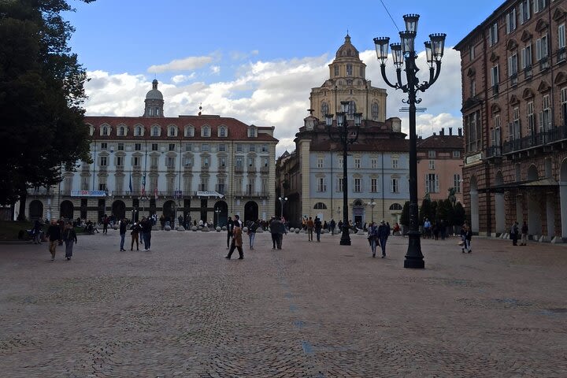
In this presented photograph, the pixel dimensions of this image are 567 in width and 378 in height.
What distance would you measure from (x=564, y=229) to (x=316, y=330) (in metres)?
31.2

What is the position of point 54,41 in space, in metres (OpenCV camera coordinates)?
(-15.32, -9.89, 38.00)

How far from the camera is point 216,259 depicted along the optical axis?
72.0 ft

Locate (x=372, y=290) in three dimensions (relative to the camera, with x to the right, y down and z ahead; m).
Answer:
(2.04, 2.33, 13.09)

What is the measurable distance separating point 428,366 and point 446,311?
3996 millimetres

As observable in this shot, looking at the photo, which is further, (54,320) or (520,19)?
(520,19)

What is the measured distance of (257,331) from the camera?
324 inches

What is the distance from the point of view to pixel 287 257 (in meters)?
23.3

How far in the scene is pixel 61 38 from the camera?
126 feet

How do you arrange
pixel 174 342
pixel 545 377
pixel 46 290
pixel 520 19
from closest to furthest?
pixel 545 377, pixel 174 342, pixel 46 290, pixel 520 19

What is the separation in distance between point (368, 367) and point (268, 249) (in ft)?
74.5

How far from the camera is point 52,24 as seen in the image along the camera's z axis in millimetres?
38844

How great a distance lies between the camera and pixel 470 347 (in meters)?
7.41

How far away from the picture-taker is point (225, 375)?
6.00 metres

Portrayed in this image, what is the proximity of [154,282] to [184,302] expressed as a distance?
11.9 feet

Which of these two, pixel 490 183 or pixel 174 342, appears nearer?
pixel 174 342

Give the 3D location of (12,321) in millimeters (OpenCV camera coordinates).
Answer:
(-4285, 2096, 8961)

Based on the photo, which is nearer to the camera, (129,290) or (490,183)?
(129,290)

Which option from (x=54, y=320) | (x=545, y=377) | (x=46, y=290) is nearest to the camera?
(x=545, y=377)

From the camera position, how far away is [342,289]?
43.2ft

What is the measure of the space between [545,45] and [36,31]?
3071cm

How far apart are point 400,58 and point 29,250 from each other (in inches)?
756

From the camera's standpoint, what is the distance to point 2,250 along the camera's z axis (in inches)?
1024
